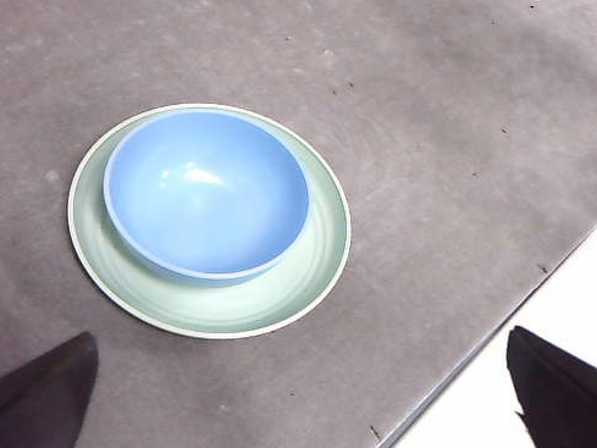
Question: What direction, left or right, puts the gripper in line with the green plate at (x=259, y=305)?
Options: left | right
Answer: left

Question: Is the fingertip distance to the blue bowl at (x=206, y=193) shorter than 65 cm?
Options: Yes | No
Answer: Yes

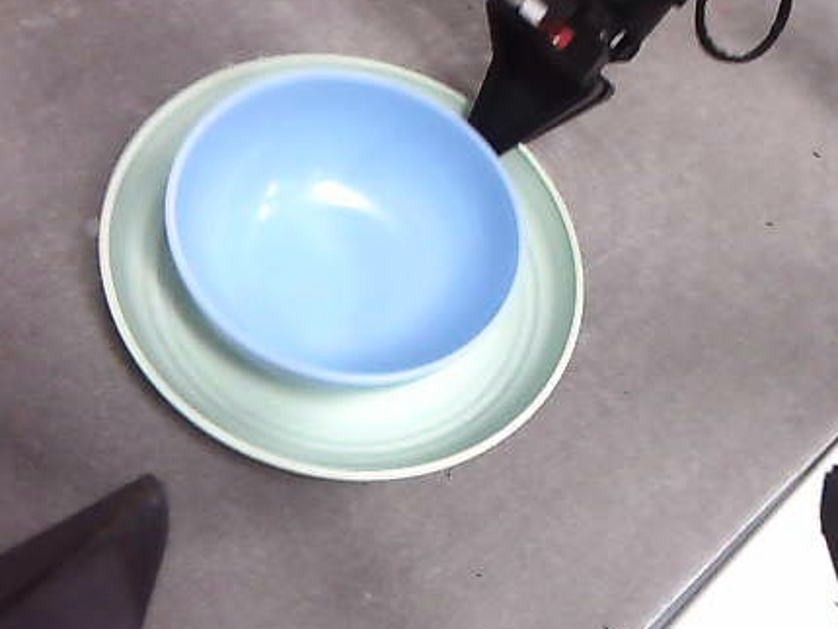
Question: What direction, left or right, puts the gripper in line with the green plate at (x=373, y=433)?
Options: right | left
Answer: left

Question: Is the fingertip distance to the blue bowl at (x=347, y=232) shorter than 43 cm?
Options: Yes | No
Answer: Yes

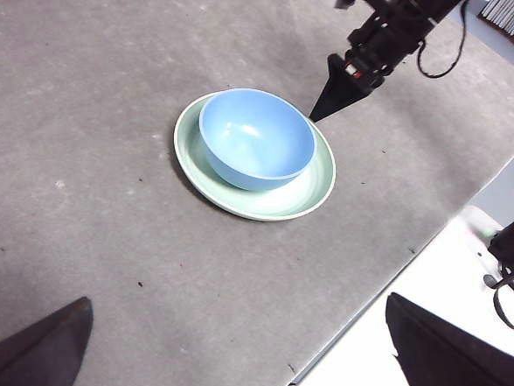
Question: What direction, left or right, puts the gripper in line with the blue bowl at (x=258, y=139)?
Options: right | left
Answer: right

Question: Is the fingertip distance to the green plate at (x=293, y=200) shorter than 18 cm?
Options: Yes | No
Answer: No

